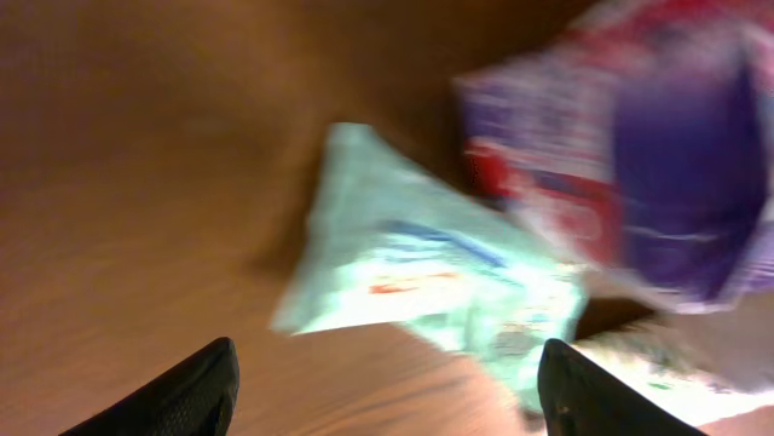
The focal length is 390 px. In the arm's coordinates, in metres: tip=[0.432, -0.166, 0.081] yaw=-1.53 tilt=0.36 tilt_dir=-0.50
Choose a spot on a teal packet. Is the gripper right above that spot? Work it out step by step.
Teal packet: pixel (417, 262)
Where the gripper would land: (355, 289)
Gap right in the image ≈ 0.024 m
Gap up in the image ≈ 0.010 m
Image right, in the arm's axes = (cos(yaw), sin(yaw)) = (cos(-1.53), sin(-1.53)) = (0.041, -0.999)
Image up, in the arm's axes = (-sin(yaw), cos(yaw)) = (0.999, 0.041)
Move = gap right × image right + gap up × image up = 0.024 × (0.041, -0.999) + 0.010 × (0.999, 0.041) = (0.011, -0.024) m
New position = tip + move = (0.432, -0.166) + (0.011, -0.024) = (0.443, -0.190) m
Length of the move = √(0.011² + (-0.024)²) = 0.026 m
Lined up (within 0.02 m)? 0.026 ≥ 0.02, so no
